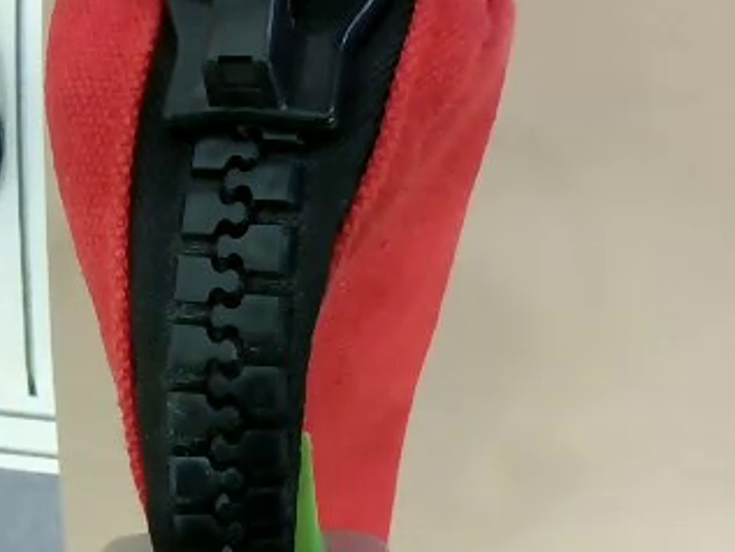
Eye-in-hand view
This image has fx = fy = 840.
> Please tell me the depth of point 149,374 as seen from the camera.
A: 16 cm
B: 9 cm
B
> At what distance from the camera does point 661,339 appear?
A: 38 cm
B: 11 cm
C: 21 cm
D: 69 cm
A
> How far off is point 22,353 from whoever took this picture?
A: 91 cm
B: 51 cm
B
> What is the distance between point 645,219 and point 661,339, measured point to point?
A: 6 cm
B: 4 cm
A
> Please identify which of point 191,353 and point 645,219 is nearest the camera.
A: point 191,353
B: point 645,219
A
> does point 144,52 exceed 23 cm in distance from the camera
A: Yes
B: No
B
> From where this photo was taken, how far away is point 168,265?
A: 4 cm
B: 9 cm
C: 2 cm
B
